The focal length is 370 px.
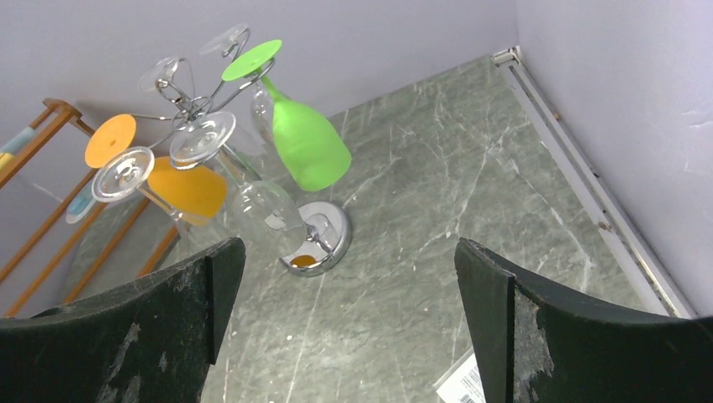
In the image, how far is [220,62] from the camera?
717 millimetres

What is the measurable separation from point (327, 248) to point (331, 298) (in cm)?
8.5

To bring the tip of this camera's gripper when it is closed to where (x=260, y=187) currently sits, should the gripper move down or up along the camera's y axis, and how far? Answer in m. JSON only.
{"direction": "up", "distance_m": 0.032}

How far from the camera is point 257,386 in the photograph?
552mm

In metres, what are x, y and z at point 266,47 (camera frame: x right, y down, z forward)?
(-0.107, -0.169, 0.402)

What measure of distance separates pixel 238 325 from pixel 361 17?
1.961 feet

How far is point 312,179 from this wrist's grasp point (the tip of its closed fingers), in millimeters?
310

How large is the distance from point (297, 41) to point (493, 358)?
2.329 feet

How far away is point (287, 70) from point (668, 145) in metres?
0.638

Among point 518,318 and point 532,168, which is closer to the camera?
point 518,318

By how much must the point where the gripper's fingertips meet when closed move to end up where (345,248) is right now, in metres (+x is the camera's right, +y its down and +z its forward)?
(-0.023, 0.064, 0.475)

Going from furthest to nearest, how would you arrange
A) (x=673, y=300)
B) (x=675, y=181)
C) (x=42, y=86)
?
(x=42, y=86)
(x=673, y=300)
(x=675, y=181)

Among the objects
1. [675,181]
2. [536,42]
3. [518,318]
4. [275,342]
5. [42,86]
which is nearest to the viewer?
[518,318]

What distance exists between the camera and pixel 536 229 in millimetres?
527

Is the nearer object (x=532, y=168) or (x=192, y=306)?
(x=192, y=306)

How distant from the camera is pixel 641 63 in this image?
0.380 meters

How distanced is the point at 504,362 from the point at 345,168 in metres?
0.387

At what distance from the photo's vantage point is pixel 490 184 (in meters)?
0.593

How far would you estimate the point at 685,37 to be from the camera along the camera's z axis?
311mm

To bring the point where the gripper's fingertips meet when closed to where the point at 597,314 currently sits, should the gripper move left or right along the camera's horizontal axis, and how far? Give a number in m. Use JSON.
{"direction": "right", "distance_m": 0.050}

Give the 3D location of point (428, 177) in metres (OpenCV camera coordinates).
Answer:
(0.116, -0.039, 0.646)

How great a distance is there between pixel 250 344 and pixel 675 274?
24.00 inches

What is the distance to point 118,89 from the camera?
0.735 meters

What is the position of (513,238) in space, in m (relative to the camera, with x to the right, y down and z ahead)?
(0.220, 0.057, 0.532)

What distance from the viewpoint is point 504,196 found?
57.4 cm

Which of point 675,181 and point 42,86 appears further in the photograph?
point 42,86

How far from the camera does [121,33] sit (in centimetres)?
65.2
